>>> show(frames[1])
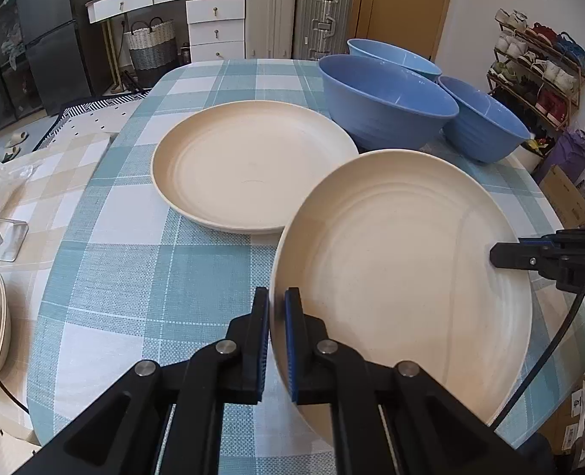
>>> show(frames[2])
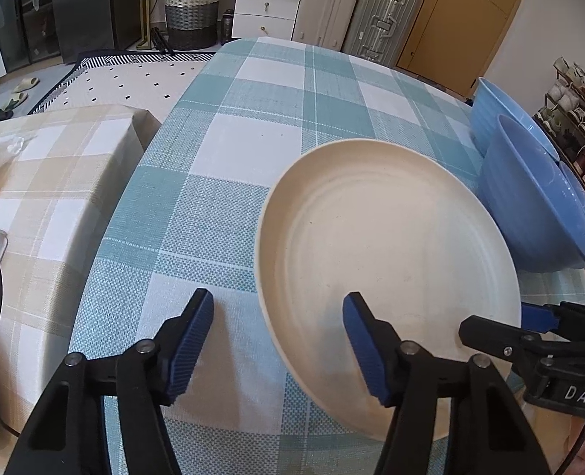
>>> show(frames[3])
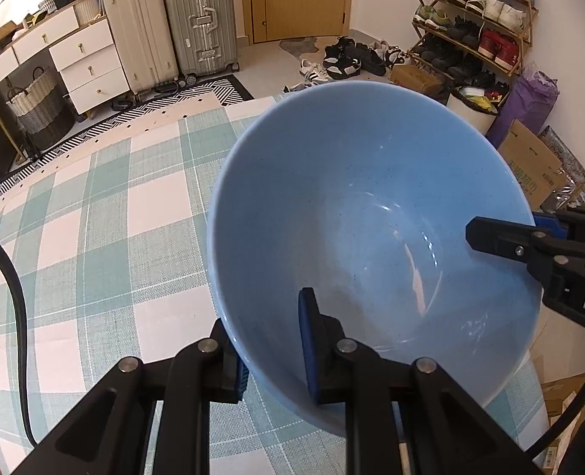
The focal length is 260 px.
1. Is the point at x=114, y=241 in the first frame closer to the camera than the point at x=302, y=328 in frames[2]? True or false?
false
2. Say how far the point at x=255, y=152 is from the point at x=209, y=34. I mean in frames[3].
roughly 149.6 centimetres
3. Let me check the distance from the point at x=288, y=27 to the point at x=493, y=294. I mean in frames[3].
roughly 230.0 centimetres
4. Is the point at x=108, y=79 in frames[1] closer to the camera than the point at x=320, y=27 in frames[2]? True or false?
false
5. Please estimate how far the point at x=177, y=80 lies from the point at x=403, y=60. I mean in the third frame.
roughly 151.2 centimetres
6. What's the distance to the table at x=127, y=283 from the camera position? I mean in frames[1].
roughly 17.1 centimetres
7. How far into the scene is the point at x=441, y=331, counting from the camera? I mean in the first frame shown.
roughly 14.9 centimetres
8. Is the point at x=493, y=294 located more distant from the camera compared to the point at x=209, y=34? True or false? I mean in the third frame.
false
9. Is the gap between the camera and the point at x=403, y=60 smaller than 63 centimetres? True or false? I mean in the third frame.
false
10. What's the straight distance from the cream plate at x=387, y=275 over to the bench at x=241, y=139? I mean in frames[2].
roughly 14.6 centimetres
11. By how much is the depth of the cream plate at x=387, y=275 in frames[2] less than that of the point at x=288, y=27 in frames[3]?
146.4 centimetres
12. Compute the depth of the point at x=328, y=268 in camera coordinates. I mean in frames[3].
roughly 15.5 centimetres
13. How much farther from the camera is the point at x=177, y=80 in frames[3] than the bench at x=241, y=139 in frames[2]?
104.6 centimetres
